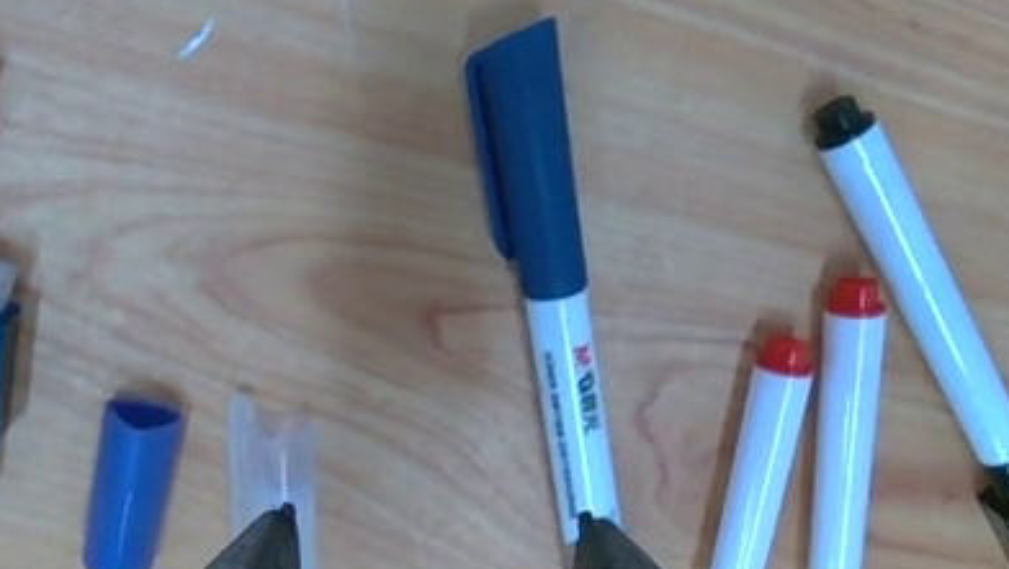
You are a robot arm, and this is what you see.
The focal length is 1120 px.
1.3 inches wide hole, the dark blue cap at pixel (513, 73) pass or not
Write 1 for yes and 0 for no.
1
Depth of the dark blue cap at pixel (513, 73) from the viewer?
6.4 inches from the camera.
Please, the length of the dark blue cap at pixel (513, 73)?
Around 1.6 inches, longest side.
